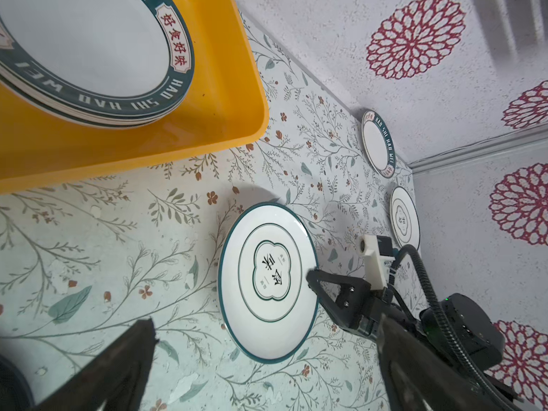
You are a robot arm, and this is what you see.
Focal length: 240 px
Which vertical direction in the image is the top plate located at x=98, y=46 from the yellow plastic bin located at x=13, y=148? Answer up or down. up
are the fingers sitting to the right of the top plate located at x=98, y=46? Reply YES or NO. YES
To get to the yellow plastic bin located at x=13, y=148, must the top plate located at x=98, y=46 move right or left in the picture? left
